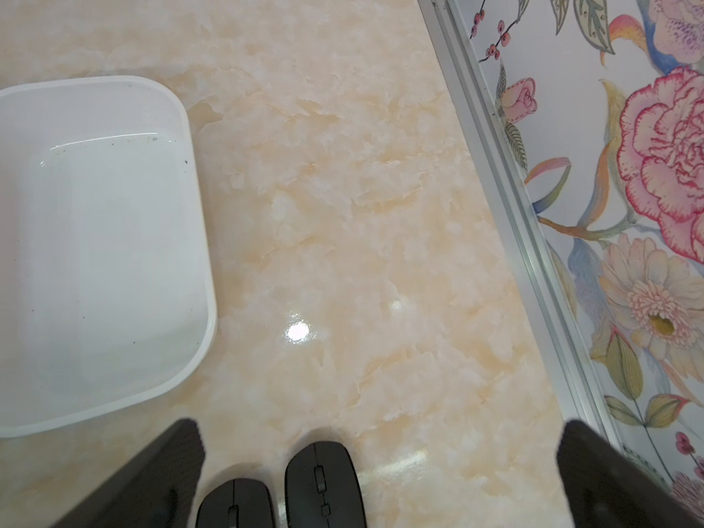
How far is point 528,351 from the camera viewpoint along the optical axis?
1.244ft

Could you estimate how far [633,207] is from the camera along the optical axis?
0.338 metres

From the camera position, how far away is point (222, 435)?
330 millimetres

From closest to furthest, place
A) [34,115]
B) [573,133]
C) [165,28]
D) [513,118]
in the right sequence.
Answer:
1. [34,115]
2. [573,133]
3. [165,28]
4. [513,118]

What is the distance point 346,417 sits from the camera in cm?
34.5

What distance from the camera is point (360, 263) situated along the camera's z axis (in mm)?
380

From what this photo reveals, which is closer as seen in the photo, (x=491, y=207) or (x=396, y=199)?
(x=396, y=199)

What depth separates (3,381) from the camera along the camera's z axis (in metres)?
0.296

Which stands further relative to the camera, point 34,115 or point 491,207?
point 491,207

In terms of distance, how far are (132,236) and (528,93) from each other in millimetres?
462

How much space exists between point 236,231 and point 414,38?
1.049ft

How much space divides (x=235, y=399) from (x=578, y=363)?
374 millimetres

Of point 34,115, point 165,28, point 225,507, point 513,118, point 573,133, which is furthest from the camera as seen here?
point 513,118

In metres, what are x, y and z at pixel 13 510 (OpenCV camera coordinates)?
(-0.241, 0.163, 0.304)

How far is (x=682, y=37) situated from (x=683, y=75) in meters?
0.027

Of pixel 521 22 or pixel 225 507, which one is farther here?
pixel 521 22

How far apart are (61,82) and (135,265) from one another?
0.151m

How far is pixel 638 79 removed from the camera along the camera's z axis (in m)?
0.304

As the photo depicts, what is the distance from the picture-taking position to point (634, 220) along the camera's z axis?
34.0cm

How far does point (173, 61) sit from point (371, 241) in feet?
0.922

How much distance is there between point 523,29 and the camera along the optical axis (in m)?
0.425

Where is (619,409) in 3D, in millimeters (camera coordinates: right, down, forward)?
(300, 150, 409)

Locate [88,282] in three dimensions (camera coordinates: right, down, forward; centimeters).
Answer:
(-22.4, 1.3, 34.3)
